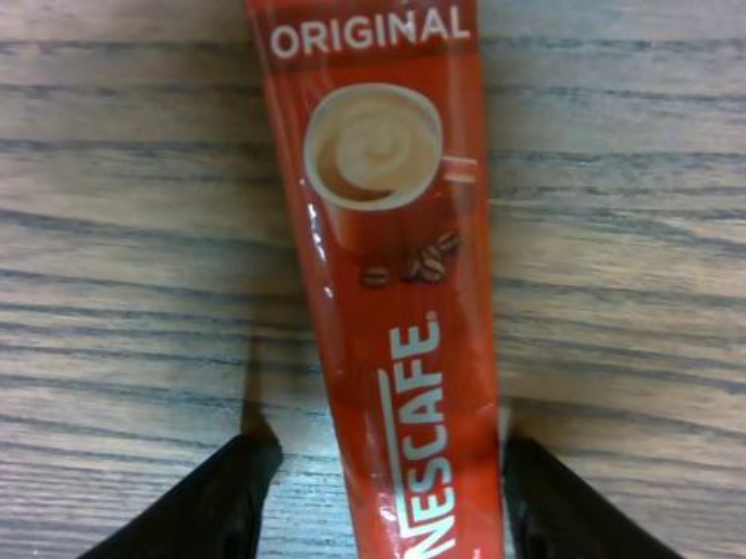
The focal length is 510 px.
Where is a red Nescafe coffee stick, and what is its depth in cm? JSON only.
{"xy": [397, 264], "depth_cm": 7.1}
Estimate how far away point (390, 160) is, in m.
0.066
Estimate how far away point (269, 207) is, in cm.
8.0
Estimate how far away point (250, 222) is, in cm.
8.1
